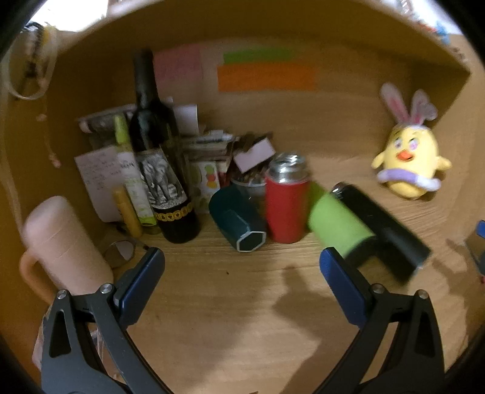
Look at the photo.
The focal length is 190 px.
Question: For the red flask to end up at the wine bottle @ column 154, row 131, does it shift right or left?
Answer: left

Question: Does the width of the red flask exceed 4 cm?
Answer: yep

